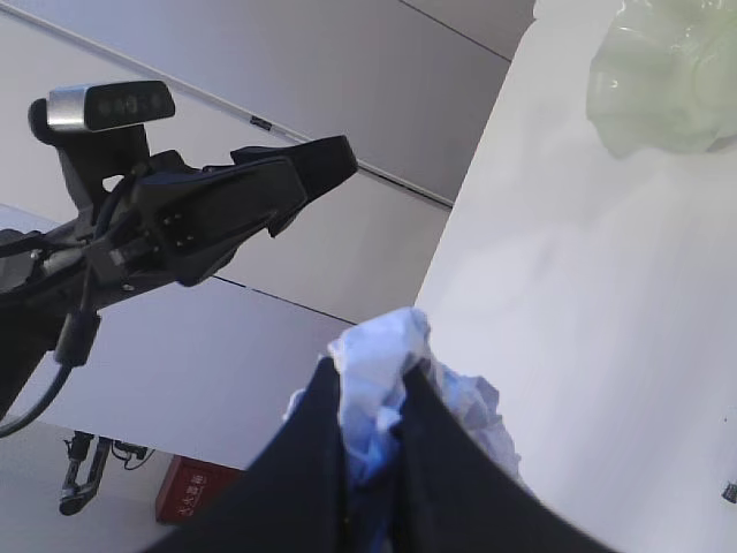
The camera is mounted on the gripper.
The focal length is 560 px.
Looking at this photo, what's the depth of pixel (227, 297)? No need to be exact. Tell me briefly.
Looks like 1.5 meters.
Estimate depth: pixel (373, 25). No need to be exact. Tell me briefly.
Close to 1.4 meters.
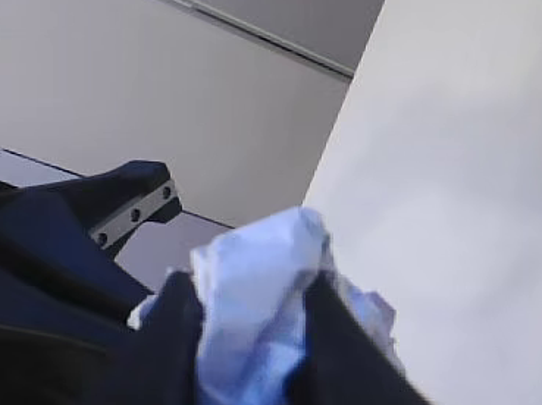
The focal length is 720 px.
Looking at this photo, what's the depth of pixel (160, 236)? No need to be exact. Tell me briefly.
Looks like 1.5 meters.
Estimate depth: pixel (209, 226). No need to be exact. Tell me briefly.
Close to 1.6 meters.
